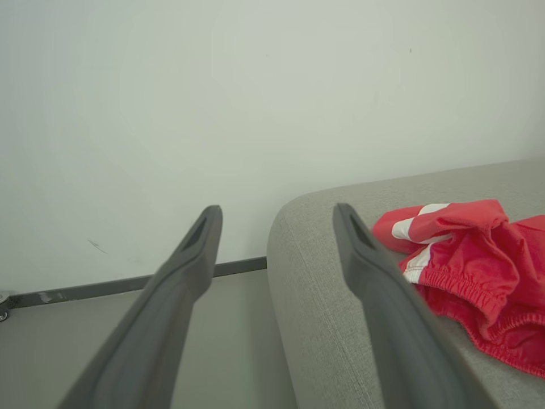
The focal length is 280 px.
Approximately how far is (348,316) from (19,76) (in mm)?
824

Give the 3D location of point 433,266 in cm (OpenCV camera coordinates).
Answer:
(15.7, 6.0, 27.4)

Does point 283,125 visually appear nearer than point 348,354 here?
No

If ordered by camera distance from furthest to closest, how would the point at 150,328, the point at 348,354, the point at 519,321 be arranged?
the point at 348,354
the point at 519,321
the point at 150,328

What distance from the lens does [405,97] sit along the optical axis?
2.525 feet

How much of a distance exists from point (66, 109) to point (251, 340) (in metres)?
0.725

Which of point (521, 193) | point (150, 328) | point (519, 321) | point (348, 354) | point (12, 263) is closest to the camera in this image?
point (150, 328)

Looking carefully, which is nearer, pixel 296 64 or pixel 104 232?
pixel 296 64

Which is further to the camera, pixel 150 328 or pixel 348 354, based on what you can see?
pixel 348 354

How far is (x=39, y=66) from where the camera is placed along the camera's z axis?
0.611 metres

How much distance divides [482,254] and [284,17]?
2.036 feet

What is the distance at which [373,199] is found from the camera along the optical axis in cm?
53.0

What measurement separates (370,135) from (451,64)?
253mm

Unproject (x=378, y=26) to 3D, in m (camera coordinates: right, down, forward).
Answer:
(0.243, -0.408, 0.681)

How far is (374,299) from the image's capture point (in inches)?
3.01

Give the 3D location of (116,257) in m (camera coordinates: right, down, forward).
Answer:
(-0.484, 0.165, 0.849)

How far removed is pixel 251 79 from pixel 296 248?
439 millimetres

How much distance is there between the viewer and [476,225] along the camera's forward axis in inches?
9.48

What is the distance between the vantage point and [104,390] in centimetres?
5.1

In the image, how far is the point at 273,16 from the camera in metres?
0.641

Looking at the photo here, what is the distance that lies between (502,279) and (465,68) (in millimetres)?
727

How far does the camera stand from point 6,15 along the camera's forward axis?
1.839ft

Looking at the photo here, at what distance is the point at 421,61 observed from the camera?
733 millimetres
